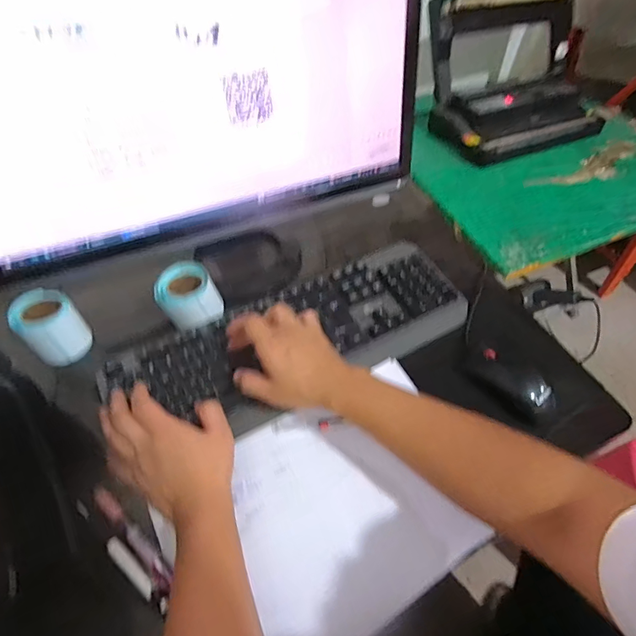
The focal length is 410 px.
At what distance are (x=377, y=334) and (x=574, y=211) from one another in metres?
0.528

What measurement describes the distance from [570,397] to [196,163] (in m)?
0.500

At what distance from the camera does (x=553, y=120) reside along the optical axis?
2.900 ft

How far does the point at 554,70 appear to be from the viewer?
879 mm

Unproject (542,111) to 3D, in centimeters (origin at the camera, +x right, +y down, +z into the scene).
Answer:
(50.6, -46.2, 88.7)

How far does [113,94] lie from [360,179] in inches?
11.98

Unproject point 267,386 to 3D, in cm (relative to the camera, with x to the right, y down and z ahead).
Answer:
(-4.7, 6.7, 40.7)

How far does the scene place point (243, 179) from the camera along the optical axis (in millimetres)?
525

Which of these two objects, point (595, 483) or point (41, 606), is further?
point (41, 606)

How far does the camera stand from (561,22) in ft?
2.910

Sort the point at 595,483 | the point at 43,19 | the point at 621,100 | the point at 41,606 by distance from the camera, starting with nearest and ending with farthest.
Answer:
the point at 595,483 → the point at 41,606 → the point at 43,19 → the point at 621,100

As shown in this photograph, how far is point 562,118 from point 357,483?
3.079 ft

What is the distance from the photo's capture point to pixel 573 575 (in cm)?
26.0

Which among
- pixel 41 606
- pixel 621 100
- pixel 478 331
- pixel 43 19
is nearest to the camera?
pixel 41 606

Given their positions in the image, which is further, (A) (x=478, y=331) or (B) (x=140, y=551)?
(A) (x=478, y=331)

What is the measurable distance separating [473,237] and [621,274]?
2.569 ft

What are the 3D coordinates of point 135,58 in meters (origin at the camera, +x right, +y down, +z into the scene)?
(-0.167, -0.242, 0.412)

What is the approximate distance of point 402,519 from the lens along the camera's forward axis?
1.230 feet

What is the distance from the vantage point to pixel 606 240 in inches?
27.46

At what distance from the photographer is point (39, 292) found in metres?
0.512

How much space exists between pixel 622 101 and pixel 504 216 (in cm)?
64.4

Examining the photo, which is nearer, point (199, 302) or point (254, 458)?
point (254, 458)

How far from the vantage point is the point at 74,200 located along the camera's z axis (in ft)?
1.577
